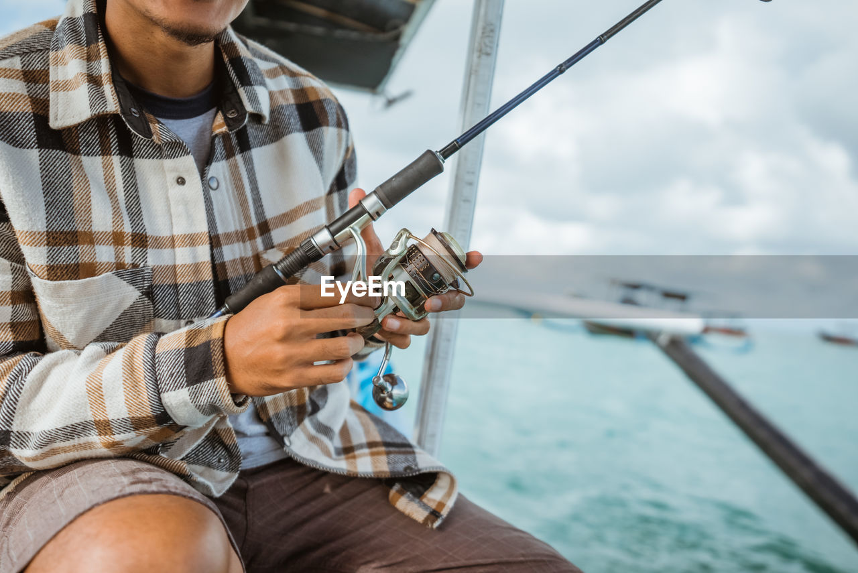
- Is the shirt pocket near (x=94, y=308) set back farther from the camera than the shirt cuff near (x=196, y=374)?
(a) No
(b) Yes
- (b)
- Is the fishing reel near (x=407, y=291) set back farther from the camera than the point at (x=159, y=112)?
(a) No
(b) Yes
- (a)
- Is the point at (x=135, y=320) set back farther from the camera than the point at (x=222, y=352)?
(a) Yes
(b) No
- (a)
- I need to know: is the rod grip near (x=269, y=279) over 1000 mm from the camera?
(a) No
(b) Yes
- (a)
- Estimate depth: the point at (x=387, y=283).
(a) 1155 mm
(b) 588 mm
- (b)
